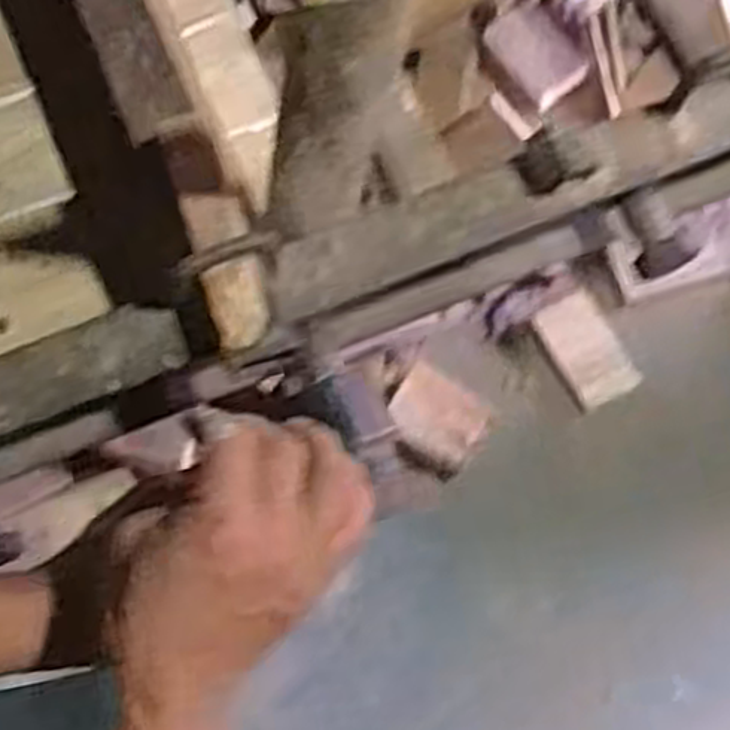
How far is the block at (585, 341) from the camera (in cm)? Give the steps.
Opposite edges: (554, 300), (614, 399)
Actual size ~ 15.9 cm
Size in the image = sqrt((614 - 554)**2 + (399 - 300)**2) = 116 px
Focal length ~ 1160 px
Distance from the camera = focal length * actual size / size in the image = 1160 * 15.9 / 116 = 159.0 cm
